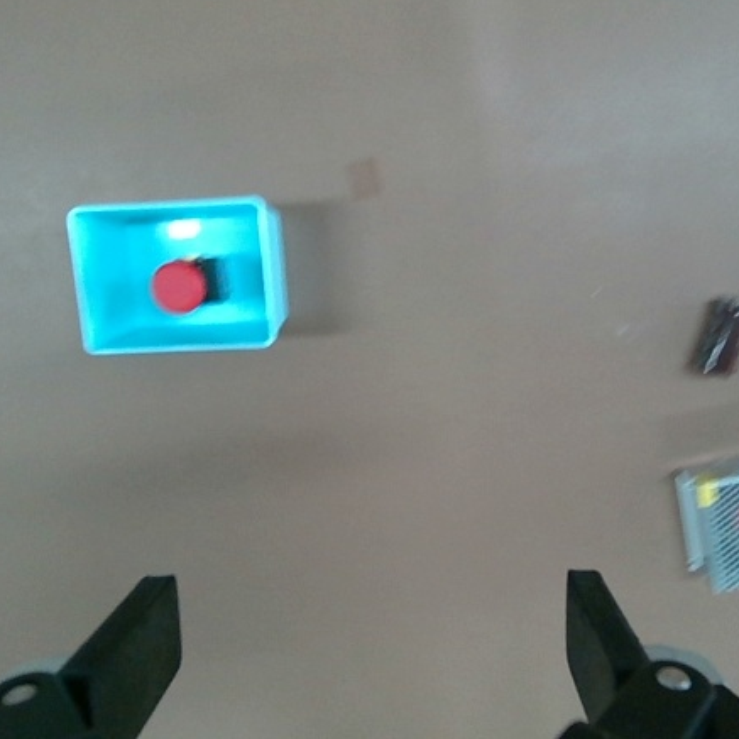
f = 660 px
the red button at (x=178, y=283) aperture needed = 3.8 cm
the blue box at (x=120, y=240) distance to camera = 54.2 cm
